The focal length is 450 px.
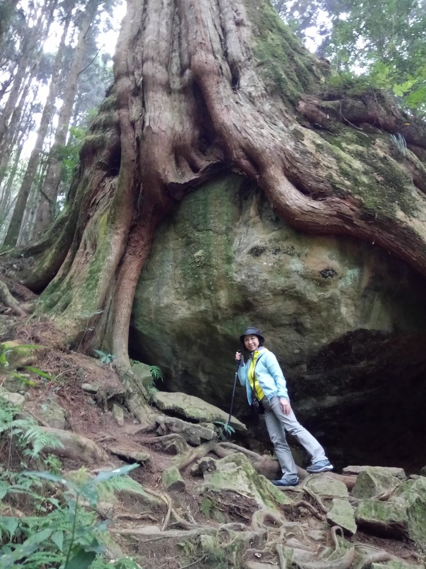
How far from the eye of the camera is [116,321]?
6.39 m

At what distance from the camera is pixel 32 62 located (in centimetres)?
2168

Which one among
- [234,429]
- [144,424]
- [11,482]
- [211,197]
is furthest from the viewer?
[211,197]

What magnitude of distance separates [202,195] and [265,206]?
1.07m

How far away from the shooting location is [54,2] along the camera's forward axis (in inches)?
728

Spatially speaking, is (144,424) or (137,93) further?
(137,93)

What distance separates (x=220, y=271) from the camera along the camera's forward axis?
657 centimetres

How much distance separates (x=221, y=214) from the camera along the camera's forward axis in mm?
6951

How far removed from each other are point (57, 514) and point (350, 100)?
699 centimetres

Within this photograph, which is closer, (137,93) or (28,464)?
(28,464)

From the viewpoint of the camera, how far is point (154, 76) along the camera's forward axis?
709 cm

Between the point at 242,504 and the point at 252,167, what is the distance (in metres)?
4.50

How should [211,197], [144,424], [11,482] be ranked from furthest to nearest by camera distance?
[211,197] > [144,424] > [11,482]

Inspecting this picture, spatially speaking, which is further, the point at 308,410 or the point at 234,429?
the point at 308,410

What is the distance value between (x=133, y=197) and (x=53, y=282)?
1731 millimetres

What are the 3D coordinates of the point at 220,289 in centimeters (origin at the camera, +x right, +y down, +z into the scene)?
(10, 7, 654)

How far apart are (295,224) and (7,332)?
3.88 meters

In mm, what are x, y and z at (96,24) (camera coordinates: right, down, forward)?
(-5779, -12896, 22284)

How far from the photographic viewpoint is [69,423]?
13.0ft

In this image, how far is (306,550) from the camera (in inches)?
126

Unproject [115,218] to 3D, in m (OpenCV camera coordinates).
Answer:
(-1.45, -0.99, 6.69)

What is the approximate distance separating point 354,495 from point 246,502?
1.55 meters

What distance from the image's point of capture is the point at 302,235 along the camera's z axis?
20.8 feet
